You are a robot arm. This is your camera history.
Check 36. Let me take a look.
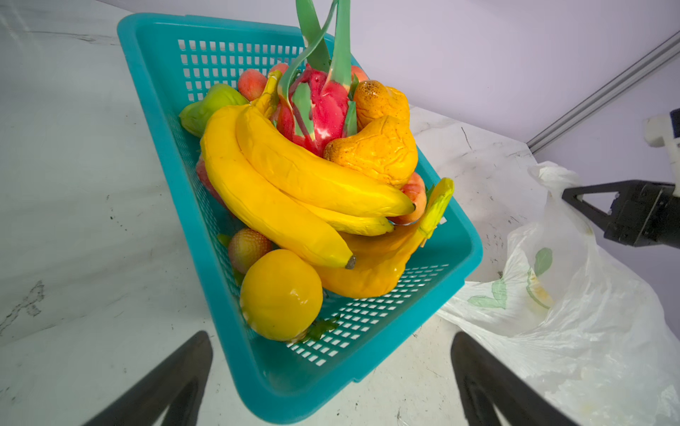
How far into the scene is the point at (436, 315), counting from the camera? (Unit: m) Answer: approx. 0.324 m
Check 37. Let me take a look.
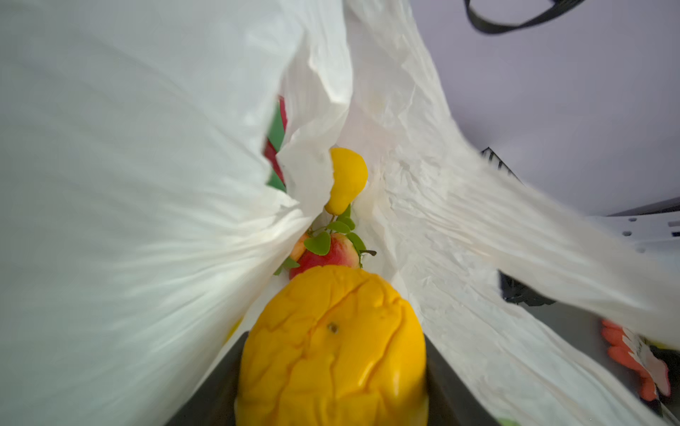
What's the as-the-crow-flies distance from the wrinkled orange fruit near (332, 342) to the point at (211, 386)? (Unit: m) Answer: approx. 0.036 m
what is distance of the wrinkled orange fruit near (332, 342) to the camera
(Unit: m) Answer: approx. 0.066 m
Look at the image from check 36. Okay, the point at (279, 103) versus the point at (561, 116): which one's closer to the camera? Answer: the point at (279, 103)
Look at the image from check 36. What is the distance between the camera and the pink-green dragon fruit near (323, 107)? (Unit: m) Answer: approx. 0.224 m
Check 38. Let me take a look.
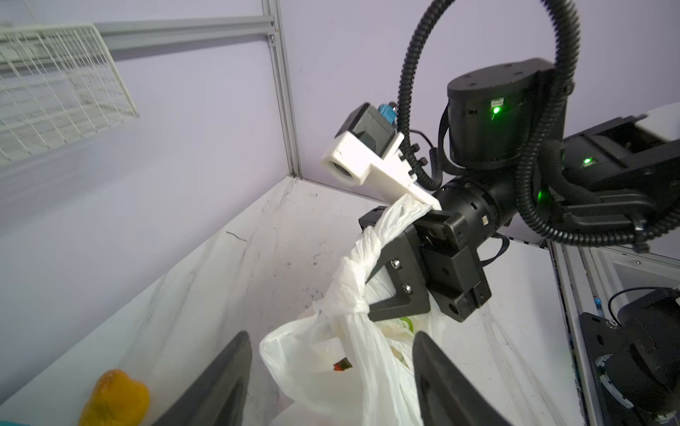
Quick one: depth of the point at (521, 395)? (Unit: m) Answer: approx. 0.324 m
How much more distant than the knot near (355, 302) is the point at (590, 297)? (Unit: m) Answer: approx. 0.296 m
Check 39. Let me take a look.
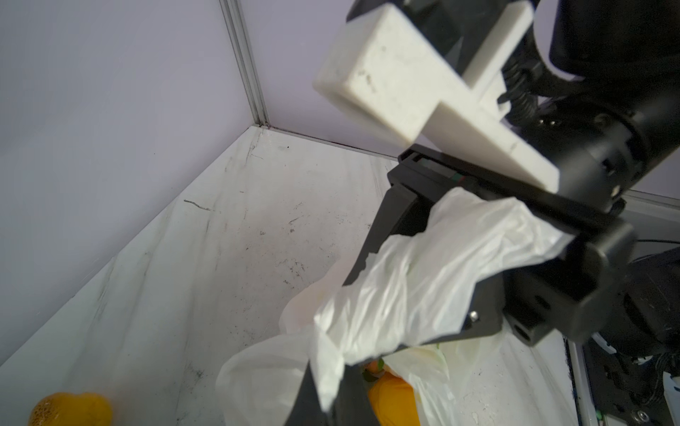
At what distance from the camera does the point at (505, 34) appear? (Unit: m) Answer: approx. 0.064 m
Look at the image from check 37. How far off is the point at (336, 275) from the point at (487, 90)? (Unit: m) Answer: approx. 0.568 m
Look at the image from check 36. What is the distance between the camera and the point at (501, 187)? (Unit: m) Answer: approx. 0.543 m
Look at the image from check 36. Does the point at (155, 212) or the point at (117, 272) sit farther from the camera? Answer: the point at (155, 212)
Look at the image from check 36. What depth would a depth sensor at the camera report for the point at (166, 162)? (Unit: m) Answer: approx. 0.172 m
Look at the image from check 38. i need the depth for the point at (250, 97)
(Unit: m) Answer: approx. 0.610 m
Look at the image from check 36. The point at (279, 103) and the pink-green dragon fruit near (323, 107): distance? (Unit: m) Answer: approx. 0.052 m
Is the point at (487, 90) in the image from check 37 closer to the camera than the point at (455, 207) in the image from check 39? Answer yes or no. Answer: no
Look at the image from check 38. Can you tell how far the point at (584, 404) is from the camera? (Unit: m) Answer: approx. 0.321 m
